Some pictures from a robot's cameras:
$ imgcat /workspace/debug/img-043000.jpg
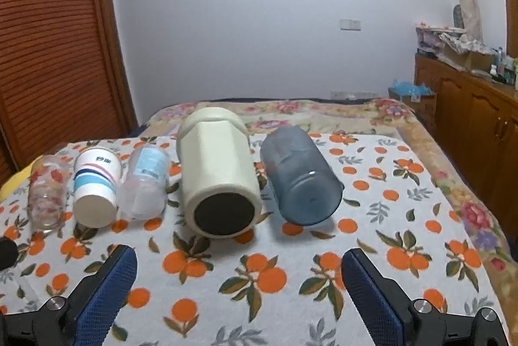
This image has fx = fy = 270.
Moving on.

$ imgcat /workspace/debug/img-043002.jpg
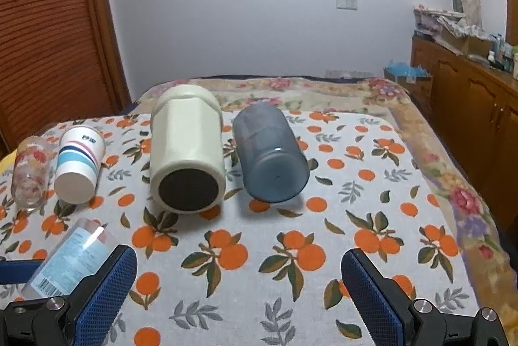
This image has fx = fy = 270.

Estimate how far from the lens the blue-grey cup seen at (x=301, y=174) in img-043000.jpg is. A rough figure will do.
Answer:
About 0.23 meters.
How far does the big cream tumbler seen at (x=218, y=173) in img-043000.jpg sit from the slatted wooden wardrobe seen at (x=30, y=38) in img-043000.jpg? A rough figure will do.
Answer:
About 1.02 meters.
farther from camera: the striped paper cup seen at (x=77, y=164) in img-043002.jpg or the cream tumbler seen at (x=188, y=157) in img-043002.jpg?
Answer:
The striped paper cup.
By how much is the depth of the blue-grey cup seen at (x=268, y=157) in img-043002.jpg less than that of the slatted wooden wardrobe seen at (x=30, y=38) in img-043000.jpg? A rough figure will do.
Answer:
0.44 meters.
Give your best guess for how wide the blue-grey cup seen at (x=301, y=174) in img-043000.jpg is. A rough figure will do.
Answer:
About 0.06 meters.
